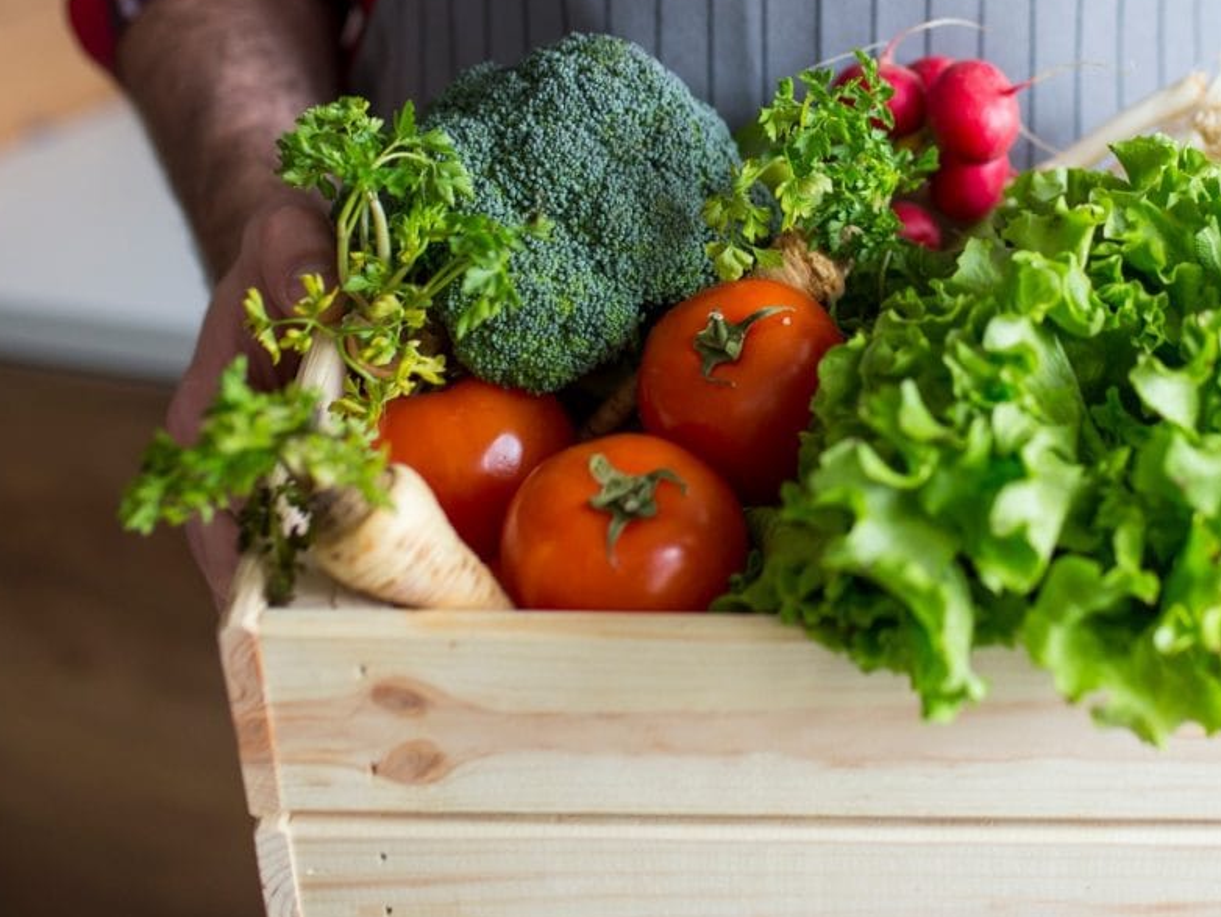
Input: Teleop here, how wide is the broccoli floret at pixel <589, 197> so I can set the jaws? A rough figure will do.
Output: Approx. 0.12 metres
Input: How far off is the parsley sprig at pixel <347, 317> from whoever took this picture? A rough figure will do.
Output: Approx. 0.85 metres
